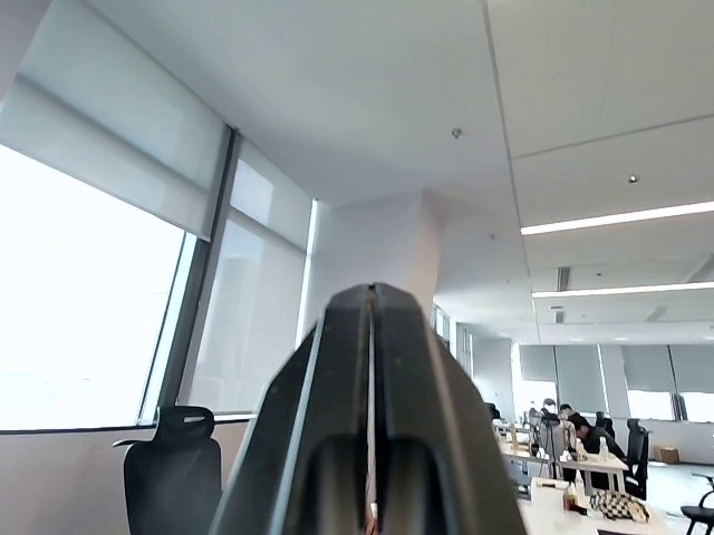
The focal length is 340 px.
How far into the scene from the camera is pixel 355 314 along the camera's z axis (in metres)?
0.07

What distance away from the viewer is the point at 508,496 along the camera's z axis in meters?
0.05

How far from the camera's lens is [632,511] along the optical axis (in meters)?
1.41

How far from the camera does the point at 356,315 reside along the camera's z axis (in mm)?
73

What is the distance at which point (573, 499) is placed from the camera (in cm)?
150.6
